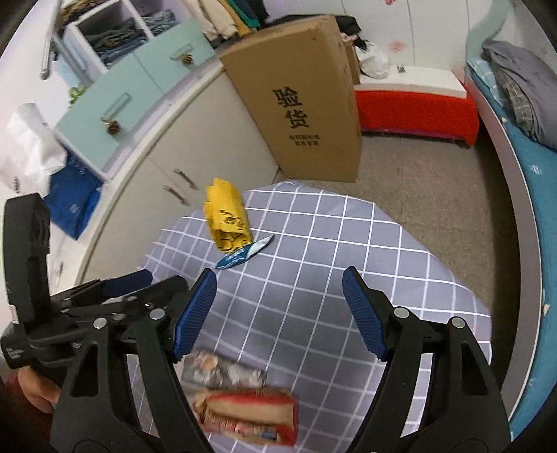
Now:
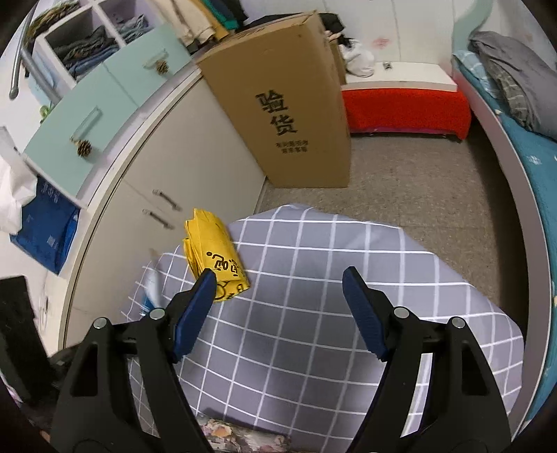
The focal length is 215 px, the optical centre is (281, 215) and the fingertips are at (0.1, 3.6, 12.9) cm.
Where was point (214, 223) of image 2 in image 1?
[230, 190]
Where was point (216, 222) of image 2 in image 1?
[231, 189]
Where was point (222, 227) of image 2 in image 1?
[236, 193]
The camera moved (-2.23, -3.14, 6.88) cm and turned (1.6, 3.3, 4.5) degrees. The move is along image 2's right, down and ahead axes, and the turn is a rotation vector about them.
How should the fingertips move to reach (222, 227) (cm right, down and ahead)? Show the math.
Same point in image 1: (236, 193)
Lens distortion: small
With the camera's turn undone = (236, 193) rotated by (-1.6, -3.3, -4.5) degrees = (222, 203)
Shift in y = 203 - 227 = -24 px
Pixels from centre = 203 - 215 = -12 px
Depth = (focal length * move down - pixels from centre * move ahead) / shift = (215 * (-3.14) - (-12) * 6.88) / (-24) = (-675.1 - (-82.56)) / (-24) = -592.54 / (-24) = 24.7 cm
Right of the camera = (x - centre x) * depth / focal length = (222 - 281) * 24.7 / 215 = -6.8 cm
Down from the camera = (y - centre y) * depth / focal length = (227 - 215) * 24.7 / 215 = 1.4 cm
Offset = (right, down, depth) - fingertips = (-6.8, 1.4, 24.7) - (0.1, 3.6, 12.9) = (-6.9, -2.2, 11.8) cm
Between the fingers? no
